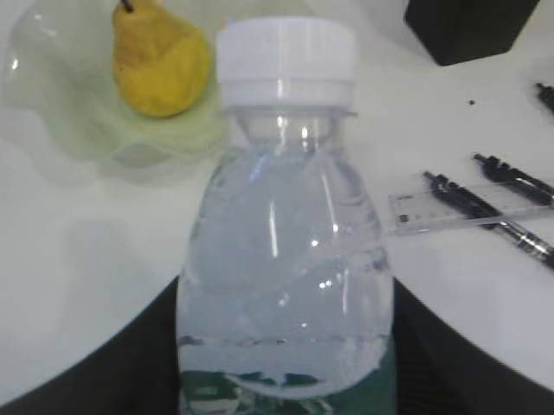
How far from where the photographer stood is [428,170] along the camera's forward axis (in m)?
0.311

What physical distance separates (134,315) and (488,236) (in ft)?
0.758

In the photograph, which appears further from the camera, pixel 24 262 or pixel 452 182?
pixel 452 182

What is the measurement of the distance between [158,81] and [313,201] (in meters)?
0.236

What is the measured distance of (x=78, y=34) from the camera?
0.336 metres

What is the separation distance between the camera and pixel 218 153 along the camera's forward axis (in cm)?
31.8

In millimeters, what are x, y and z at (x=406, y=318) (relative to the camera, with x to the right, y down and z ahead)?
(28, 27, 92)

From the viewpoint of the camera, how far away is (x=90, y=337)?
9.63 inches

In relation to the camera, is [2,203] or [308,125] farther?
[2,203]

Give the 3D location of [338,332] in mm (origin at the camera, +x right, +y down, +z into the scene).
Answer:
(13, 28, 87)

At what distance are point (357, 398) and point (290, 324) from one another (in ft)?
0.067

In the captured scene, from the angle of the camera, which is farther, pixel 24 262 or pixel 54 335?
pixel 24 262

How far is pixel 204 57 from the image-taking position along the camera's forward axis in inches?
12.44

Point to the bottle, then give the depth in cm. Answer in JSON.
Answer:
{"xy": [286, 252], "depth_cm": 8.8}

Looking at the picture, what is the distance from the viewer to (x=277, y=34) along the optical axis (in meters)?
0.087

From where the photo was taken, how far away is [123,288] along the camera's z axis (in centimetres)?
26.1

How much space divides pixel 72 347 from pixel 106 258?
5.5 centimetres

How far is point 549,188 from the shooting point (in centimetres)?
29.6
